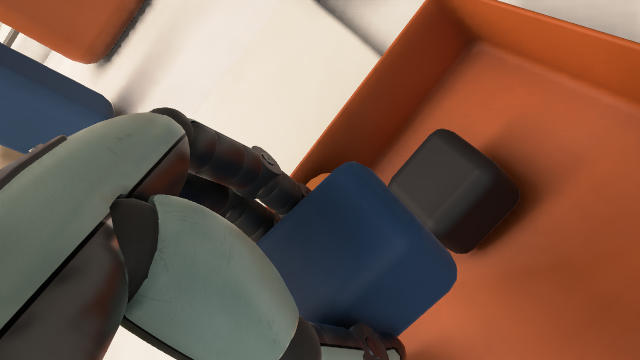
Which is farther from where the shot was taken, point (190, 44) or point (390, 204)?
point (190, 44)

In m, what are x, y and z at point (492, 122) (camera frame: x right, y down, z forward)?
(0.100, -0.033, 0.261)

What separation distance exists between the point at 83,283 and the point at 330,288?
68 mm

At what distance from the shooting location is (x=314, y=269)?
0.405 feet

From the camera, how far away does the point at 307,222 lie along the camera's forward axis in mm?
134

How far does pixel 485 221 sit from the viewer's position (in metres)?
0.221

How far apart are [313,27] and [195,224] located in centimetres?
35.7

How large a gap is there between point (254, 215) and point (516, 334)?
13.8 cm

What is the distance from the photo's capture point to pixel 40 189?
0.068 metres

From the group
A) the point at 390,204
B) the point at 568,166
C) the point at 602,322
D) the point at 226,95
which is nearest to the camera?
the point at 390,204

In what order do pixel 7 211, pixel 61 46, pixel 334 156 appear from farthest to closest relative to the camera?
pixel 61 46 > pixel 334 156 > pixel 7 211

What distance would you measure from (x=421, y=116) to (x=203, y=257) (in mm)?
244

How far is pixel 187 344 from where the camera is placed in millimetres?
77

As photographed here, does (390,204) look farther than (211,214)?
Yes

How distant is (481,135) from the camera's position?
10.35 inches

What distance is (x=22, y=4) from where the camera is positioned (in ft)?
2.465

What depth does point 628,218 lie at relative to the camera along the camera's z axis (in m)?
0.198

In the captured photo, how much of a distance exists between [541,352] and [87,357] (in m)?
0.198

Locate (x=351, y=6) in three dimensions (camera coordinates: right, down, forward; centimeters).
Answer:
(2.8, -15.5, 40.4)

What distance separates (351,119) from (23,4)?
74.2 centimetres

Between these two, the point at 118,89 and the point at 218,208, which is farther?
the point at 118,89

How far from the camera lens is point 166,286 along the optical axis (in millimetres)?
73

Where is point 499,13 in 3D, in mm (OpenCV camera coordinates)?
(92, -85, 231)
